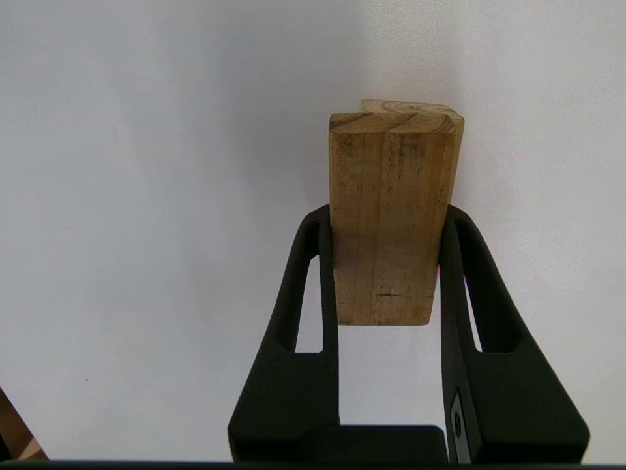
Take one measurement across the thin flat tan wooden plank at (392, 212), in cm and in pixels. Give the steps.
True size ≈ 3.5 cm
Edges: (330, 212), (446, 212)
Apparent size = 446 - 330 = 116 px
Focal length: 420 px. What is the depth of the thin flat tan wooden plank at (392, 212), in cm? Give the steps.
Distance = focal length * true size / apparent size = 420 * 3.5 / 116 = 12.7 cm
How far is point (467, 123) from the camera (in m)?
0.176
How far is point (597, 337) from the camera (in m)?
0.223
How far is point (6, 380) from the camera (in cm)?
22.6
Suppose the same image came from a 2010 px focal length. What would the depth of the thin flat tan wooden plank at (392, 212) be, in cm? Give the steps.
Distance = focal length * true size / apparent size = 2010 * 3.5 / 116 = 60.6 cm
